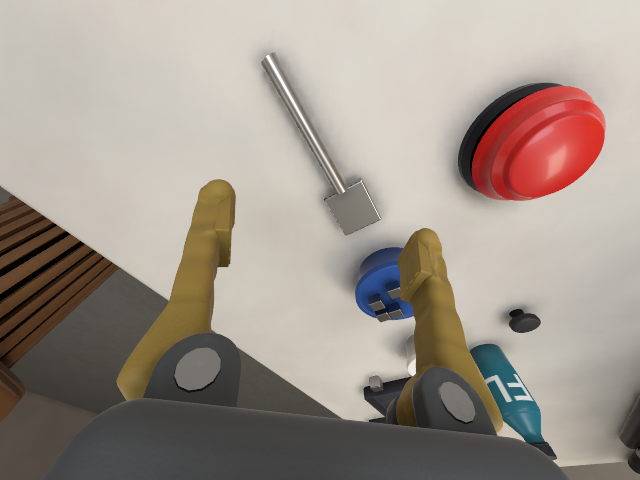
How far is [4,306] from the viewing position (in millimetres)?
420

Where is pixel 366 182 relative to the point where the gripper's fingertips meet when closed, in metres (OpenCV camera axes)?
(0.053, -0.060, 0.137)

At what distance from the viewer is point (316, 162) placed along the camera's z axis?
26.0 centimetres

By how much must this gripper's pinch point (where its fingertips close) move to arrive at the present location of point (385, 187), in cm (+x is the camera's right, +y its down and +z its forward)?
(7.7, -5.5, 14.0)

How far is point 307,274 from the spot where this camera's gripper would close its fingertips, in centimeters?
23.8

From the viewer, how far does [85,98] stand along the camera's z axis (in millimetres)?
227

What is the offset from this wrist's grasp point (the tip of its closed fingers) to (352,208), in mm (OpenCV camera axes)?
(37, -30, 143)

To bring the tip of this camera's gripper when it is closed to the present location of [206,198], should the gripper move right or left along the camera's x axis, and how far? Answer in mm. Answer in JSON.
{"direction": "left", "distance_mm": 56}

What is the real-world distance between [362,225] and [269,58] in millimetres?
193

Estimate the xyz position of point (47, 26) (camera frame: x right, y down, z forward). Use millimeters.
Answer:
(-234, -183, 196)

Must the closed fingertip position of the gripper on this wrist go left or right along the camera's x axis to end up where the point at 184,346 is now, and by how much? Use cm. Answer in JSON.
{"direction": "left", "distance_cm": 3.4}

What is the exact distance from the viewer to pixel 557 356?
1.626ft

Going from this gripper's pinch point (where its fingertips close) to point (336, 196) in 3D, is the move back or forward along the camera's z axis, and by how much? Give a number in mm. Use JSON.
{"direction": "forward", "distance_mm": 135}

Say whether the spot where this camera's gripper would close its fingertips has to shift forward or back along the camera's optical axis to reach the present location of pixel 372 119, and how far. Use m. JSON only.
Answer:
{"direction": "forward", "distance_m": 0.098}

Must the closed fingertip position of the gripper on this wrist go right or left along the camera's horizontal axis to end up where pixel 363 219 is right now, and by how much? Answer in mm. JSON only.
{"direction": "right", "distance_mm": 52}

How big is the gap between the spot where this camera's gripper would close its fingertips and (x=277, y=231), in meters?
0.191

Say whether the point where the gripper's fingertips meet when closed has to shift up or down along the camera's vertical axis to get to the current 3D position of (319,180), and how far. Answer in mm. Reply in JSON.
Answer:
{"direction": "up", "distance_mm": 62}

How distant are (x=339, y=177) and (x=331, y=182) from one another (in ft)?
0.034

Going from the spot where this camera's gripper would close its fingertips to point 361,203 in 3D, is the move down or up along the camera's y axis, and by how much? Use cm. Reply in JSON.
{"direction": "up", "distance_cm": 3.5}
